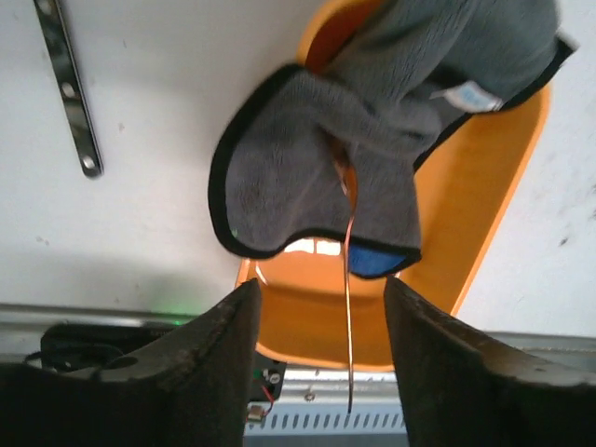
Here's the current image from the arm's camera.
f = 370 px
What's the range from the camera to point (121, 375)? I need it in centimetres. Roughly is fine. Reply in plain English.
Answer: Point (121, 375) has a depth from the camera of 6 cm.
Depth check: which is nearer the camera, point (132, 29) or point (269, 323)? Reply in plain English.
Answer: Looking at point (132, 29) and point (269, 323), the camera sits closer to point (132, 29).
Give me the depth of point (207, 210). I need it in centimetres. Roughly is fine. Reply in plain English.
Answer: In this image, the depth of point (207, 210) is roughly 28 cm.
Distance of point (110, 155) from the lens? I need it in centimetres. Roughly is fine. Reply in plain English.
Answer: The distance between the lens and point (110, 155) is 25 cm.
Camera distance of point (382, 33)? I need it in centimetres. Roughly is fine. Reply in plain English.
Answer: From the viewpoint of this photo, point (382, 33) is 19 cm away.
